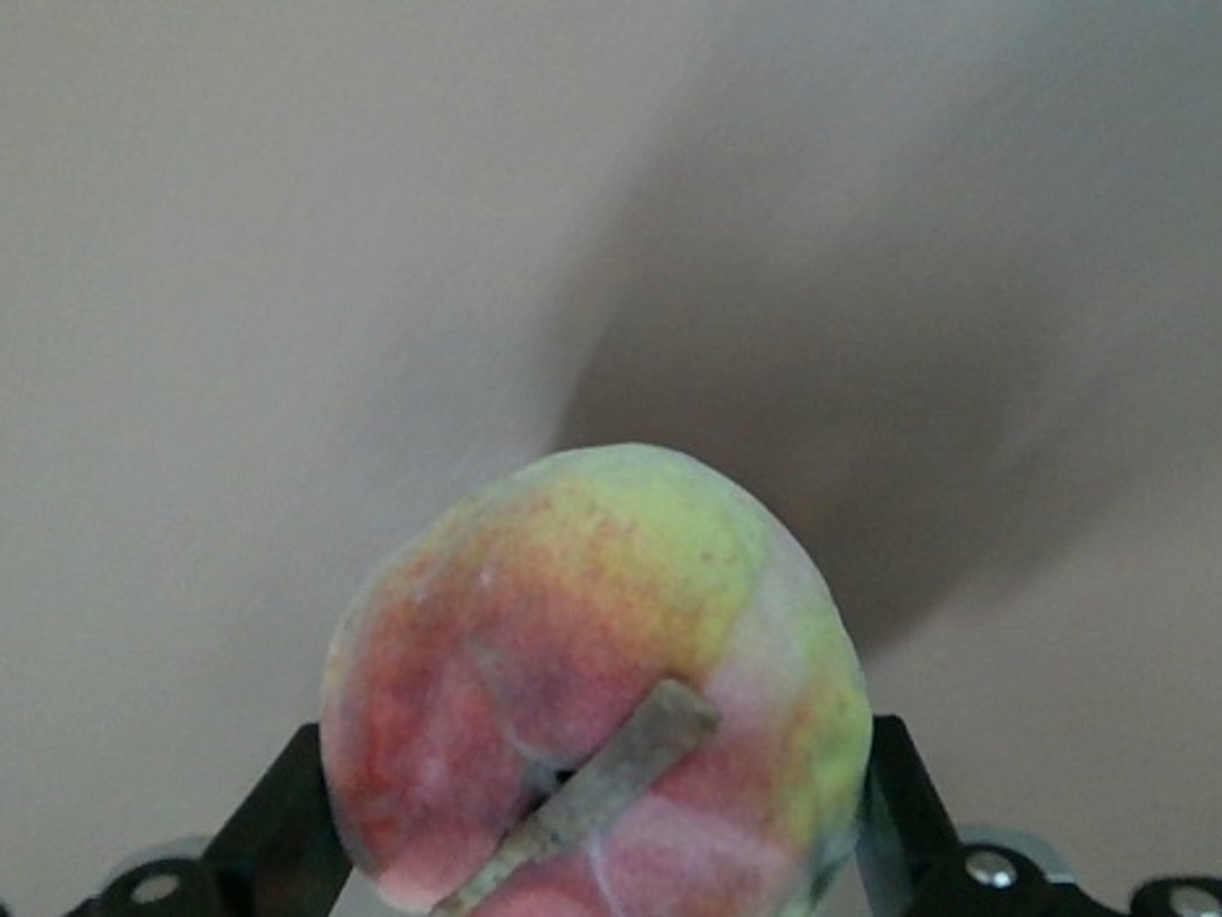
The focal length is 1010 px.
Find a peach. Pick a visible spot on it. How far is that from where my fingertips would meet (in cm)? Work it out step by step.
Where the fingertips would meet: at (603, 751), depth ≈ 16.4 cm
Peach: at (607, 573), depth ≈ 12.1 cm
Forward = object depth − fingertip depth = 12.1 − 16.4 = -4.3 cm
Right of the fingertips ≈ 0.3 cm
Down from the fingertips ≈ -3.7 cm
Total distance = √(forward² + right² + down²) = √((-4.3)² + 0.3² + (-3.7)²) = 5.7 cm
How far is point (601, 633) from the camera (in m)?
0.12
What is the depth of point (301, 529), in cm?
20.6
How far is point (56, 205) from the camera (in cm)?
19.7
